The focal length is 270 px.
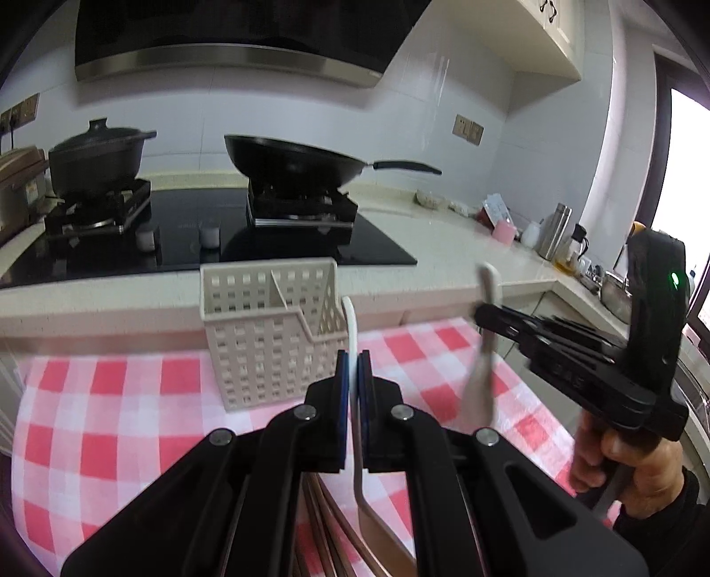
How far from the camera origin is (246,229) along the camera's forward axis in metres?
0.449

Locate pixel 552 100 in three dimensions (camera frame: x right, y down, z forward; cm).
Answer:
(84.9, -82.0, 71.7)

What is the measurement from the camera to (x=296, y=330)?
0.790 feet

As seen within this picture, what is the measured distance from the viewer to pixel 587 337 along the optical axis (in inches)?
5.76

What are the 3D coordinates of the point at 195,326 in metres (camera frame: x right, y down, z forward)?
(-0.187, 0.040, 0.283)

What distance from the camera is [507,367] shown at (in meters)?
0.441

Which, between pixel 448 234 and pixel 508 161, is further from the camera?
pixel 508 161

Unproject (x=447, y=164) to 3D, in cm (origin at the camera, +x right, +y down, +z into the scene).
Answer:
(39.2, -53.3, 100.9)

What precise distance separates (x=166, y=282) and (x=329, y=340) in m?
0.220

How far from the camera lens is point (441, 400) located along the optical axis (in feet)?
1.159

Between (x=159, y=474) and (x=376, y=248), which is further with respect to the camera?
(x=376, y=248)

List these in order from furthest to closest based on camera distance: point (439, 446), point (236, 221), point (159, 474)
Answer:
point (236, 221)
point (159, 474)
point (439, 446)

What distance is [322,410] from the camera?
0.086 metres

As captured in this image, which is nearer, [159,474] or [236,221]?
[159,474]

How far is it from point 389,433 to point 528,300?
83.0 cm

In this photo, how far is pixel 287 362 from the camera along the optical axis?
0.859ft

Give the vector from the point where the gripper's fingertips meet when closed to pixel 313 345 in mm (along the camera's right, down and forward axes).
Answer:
(-40, 18, 134)

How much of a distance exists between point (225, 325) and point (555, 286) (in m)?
0.883

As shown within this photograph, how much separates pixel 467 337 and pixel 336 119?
2.417 ft

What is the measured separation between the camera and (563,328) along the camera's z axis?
0.548ft

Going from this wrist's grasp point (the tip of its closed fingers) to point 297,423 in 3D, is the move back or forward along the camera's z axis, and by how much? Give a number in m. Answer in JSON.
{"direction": "back", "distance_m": 0.056}

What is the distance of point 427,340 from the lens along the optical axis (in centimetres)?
46.6

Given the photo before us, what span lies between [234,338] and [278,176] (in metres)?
0.323

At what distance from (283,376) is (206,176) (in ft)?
2.239

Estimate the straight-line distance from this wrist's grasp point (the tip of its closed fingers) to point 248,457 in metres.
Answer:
0.076

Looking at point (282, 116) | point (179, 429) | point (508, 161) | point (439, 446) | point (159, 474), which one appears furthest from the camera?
point (508, 161)

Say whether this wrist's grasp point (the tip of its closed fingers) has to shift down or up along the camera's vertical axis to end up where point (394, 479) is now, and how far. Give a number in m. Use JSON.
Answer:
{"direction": "down", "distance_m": 0.166}
